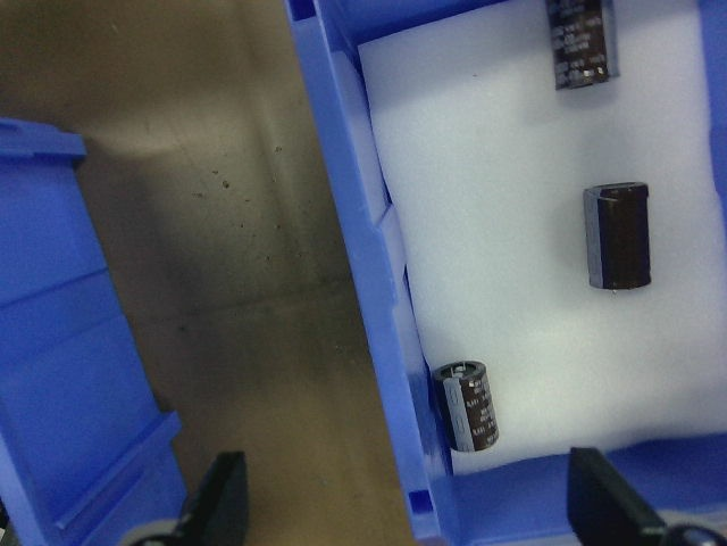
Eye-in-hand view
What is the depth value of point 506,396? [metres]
Roughly 0.32 meters.
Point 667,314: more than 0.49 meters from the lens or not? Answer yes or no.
No.
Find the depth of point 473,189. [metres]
The camera is 0.30 meters from point 473,189.
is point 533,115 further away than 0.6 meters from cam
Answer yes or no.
No.
